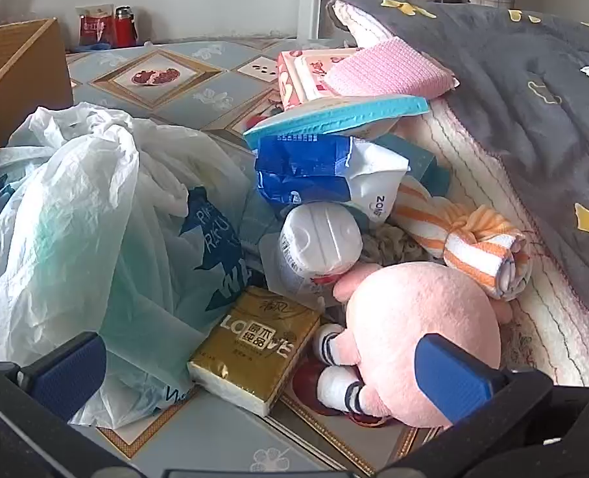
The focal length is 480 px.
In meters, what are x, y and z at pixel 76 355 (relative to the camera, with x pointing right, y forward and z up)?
(-0.053, 0.109, -0.029)

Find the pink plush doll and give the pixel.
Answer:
[414, 335]

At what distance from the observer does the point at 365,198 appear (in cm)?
29.2

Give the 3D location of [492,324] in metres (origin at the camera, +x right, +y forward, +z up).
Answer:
(0.119, 0.271, -0.051)

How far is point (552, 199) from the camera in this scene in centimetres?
40.9

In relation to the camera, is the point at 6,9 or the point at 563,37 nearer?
the point at 563,37

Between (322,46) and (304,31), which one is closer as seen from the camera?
(322,46)

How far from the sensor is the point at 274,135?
0.313 m

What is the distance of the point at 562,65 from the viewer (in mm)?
616

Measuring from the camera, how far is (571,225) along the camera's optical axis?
391 millimetres

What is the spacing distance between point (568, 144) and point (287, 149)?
1.203 ft

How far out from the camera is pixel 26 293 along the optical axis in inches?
9.60

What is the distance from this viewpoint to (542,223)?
1.161 feet

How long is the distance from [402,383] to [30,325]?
0.215 m

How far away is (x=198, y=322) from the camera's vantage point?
12.52 inches

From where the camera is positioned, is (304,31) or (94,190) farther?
(304,31)

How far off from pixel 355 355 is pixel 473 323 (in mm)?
75

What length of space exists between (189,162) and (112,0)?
178.0 centimetres
